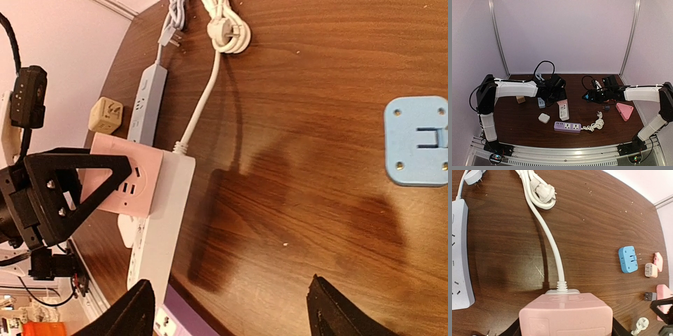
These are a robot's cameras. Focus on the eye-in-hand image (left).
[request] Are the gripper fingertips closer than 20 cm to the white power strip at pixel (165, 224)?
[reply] yes
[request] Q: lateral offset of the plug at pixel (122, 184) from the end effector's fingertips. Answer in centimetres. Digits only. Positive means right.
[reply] -8.2
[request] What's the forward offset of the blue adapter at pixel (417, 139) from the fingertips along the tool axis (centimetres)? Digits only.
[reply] 6.3
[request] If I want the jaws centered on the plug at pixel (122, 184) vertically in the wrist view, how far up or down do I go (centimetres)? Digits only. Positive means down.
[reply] -0.6
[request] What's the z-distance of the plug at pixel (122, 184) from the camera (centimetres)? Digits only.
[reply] 17.0
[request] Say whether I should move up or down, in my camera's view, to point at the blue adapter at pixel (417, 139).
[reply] up
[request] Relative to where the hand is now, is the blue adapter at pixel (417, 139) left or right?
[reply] right
